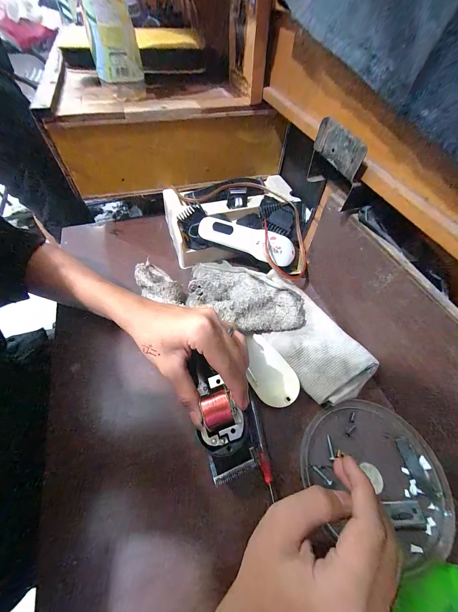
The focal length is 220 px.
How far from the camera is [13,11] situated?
67.0 centimetres

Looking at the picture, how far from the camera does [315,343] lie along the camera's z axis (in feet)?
0.906

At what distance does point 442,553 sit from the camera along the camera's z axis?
0.622ft

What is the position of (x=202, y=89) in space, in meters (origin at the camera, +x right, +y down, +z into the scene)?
(-0.043, -0.347, 0.351)

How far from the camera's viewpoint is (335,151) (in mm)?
215

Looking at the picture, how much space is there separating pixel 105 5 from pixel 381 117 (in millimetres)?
336

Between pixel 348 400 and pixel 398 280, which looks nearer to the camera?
pixel 398 280

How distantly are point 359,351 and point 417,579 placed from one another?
189mm

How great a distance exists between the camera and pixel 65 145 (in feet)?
1.001

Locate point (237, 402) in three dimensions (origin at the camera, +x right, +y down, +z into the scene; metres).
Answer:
(0.008, 0.090, 0.204)

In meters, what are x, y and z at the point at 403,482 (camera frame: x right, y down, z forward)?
(0.174, 0.175, 0.217)

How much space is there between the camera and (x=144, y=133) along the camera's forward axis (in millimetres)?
323

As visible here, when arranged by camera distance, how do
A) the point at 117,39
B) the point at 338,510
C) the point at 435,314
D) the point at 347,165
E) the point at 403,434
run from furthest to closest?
the point at 117,39
the point at 403,434
the point at 347,165
the point at 435,314
the point at 338,510

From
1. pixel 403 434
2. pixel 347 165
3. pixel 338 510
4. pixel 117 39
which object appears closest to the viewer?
pixel 338 510

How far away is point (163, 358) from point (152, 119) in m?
0.327

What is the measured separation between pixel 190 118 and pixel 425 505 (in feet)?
1.740

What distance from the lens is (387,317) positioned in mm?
233

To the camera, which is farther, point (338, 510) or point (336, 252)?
point (336, 252)

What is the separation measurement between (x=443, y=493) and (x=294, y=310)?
0.729 ft

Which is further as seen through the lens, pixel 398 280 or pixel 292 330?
pixel 292 330

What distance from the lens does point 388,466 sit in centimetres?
22.5

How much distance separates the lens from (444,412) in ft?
0.653

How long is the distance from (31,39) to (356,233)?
118.9cm
